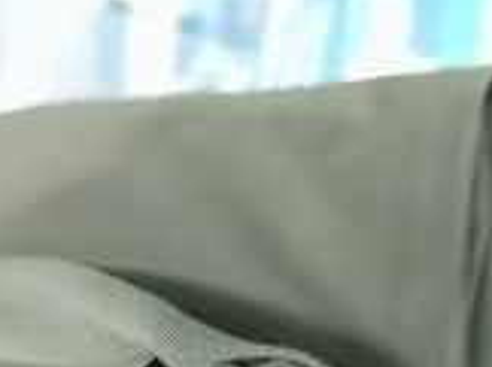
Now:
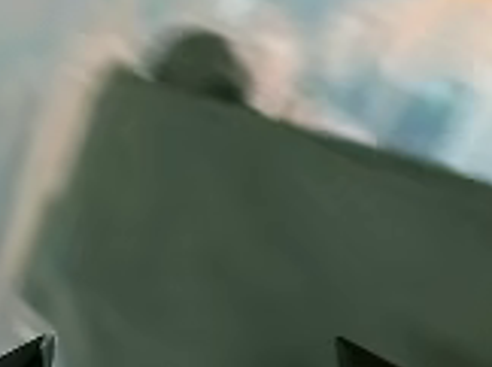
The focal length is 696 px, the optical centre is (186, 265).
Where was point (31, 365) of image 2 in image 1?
on the gripper
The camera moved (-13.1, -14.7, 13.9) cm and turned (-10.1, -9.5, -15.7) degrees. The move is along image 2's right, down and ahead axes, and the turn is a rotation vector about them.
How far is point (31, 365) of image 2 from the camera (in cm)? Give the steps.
Match in image 1: it moves with the camera, so can't triangulate
Estimated depth ≈ 18.0 cm
